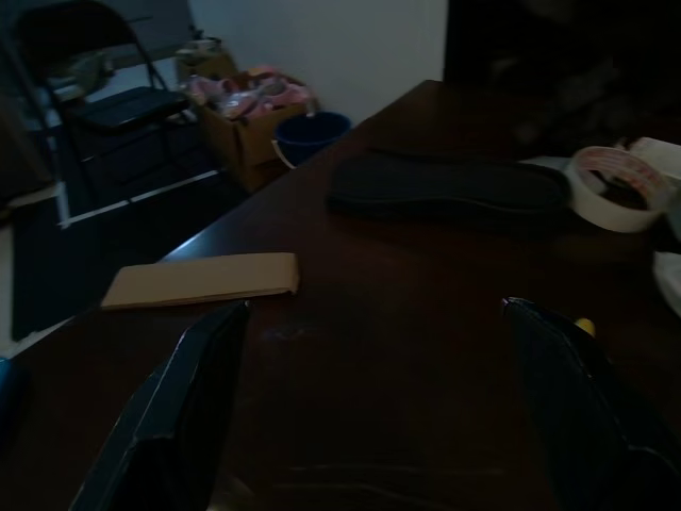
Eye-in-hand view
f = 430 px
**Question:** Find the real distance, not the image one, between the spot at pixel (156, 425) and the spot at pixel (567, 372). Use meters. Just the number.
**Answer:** 0.072

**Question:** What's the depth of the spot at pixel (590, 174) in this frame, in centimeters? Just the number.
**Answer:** 38.1

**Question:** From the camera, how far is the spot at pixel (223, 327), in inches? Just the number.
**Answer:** 3.6

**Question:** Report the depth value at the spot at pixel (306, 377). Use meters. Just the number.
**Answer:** 0.261

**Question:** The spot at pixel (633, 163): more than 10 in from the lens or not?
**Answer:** Yes.

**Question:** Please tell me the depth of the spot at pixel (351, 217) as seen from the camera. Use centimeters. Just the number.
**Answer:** 38.3

